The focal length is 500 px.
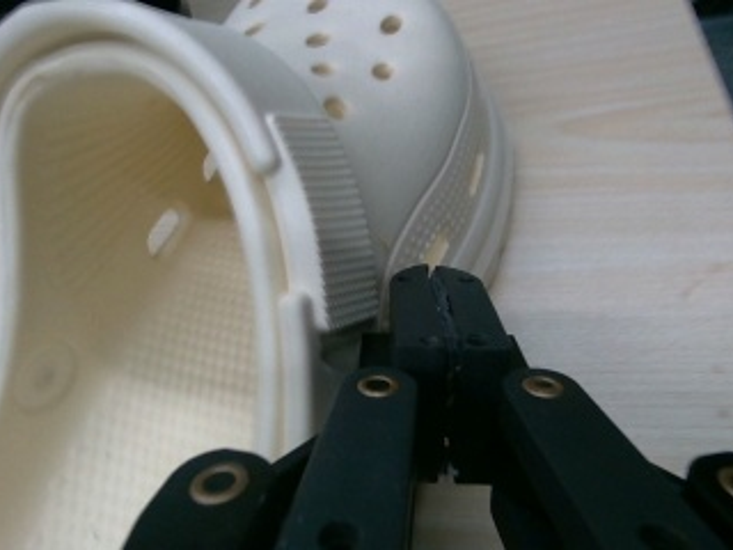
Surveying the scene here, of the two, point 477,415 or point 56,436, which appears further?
point 56,436

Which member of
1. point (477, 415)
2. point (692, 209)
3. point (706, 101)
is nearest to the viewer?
point (477, 415)

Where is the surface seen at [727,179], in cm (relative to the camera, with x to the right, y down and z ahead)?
(11.8, -3.1, 15.6)

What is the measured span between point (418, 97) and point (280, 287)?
0.086 meters

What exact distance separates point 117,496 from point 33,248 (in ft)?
0.247

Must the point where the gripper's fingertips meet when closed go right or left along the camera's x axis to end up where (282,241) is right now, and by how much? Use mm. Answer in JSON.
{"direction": "left", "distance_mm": 29}

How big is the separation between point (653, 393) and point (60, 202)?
173 mm

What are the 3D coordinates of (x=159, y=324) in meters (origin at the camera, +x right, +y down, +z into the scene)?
(-0.072, 0.017, 0.177)

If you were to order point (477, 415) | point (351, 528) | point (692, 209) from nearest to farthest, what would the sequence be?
point (351, 528) < point (477, 415) < point (692, 209)

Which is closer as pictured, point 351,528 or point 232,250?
point 351,528

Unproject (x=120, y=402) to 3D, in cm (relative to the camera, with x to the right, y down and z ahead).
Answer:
(-8.1, 4.2, 16.7)

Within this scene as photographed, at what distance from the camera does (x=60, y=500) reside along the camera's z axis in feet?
0.486

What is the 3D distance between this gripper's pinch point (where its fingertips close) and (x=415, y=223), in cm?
2.9

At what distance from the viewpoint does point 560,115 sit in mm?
192

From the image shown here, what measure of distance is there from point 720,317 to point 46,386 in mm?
200

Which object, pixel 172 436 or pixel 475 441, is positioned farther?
pixel 172 436

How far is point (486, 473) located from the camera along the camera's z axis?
7.8 cm

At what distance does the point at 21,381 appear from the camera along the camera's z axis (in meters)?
0.149

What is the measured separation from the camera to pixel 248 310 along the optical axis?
0.589 ft

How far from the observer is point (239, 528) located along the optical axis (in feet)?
0.168

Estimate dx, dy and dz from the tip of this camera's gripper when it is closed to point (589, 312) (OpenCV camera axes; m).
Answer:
(0.053, 0.005, 0.034)

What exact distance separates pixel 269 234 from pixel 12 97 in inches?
2.96

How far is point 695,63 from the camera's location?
0.187m

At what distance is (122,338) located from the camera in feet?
0.567

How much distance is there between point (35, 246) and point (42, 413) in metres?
0.052

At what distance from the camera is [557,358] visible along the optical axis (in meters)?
0.141

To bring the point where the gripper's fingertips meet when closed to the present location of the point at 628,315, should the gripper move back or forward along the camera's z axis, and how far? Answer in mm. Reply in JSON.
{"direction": "forward", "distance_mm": 30}
